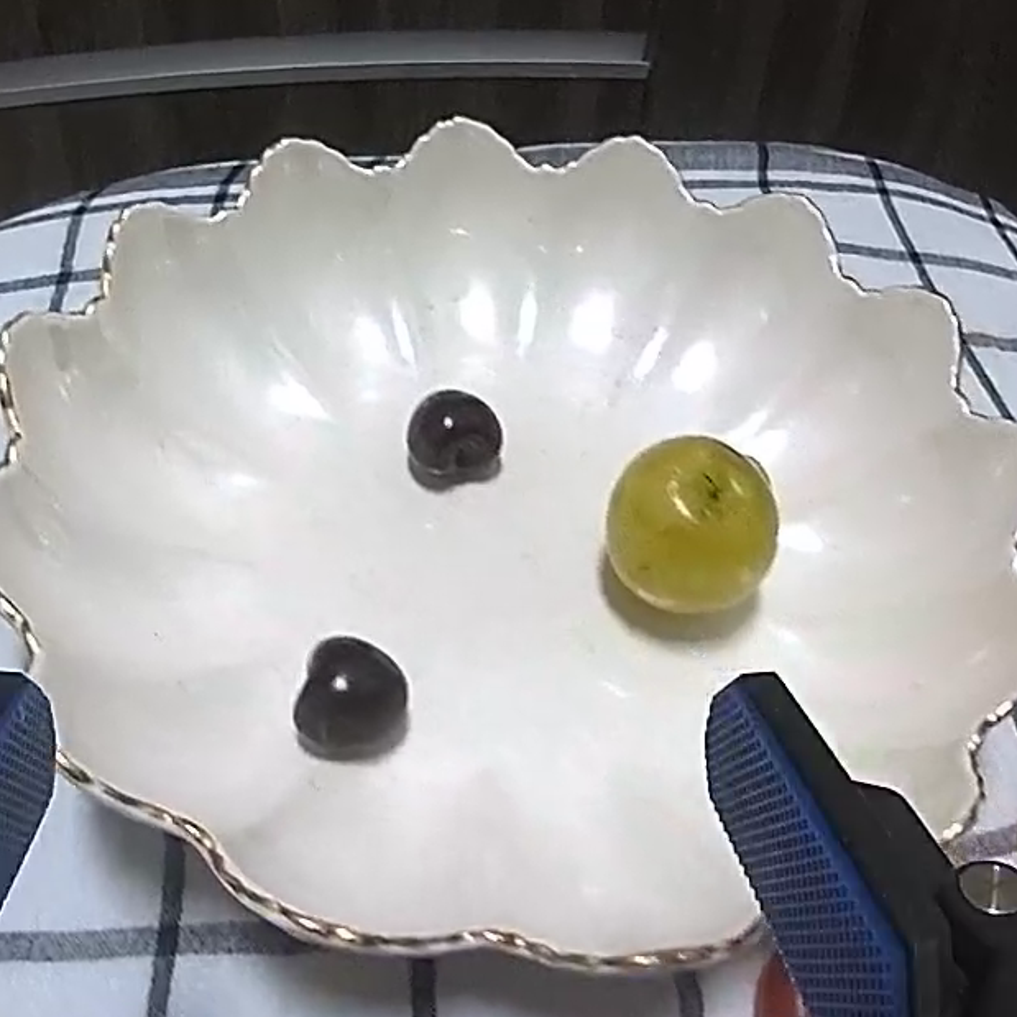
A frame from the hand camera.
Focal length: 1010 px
Would a 10 mm slot accommodate the dark cherry at 350,712 widthwise? no
